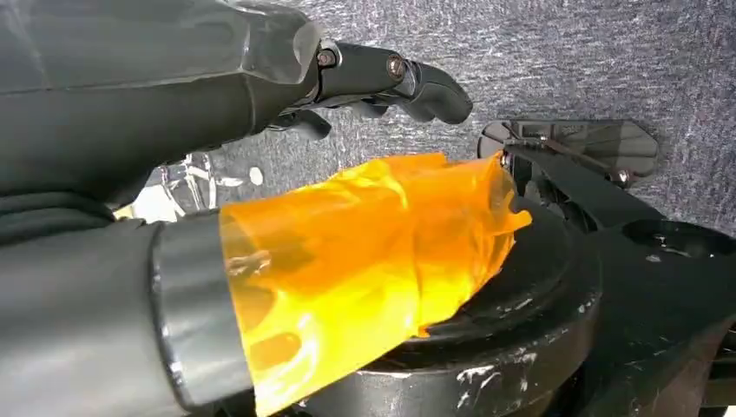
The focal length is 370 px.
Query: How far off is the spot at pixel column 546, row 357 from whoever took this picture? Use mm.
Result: 81
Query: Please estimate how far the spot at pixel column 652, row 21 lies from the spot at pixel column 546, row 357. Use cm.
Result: 59.5
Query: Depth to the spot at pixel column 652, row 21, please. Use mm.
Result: 487
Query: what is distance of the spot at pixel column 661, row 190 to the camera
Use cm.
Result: 53.9
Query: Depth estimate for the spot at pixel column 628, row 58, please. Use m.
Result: 0.510
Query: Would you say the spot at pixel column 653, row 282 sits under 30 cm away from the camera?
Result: Yes.
